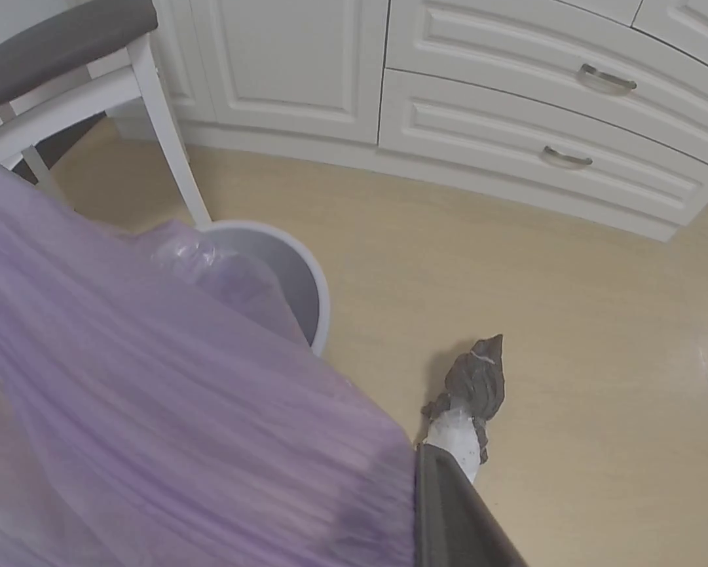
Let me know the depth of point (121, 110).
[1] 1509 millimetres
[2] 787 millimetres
2
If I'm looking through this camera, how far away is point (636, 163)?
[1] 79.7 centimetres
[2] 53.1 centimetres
2
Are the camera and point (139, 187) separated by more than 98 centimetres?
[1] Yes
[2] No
2
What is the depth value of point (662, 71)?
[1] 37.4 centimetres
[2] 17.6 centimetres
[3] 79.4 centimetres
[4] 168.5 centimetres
1
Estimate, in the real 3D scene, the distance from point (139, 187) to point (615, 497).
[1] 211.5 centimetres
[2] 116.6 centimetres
2
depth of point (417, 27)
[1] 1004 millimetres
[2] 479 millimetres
2
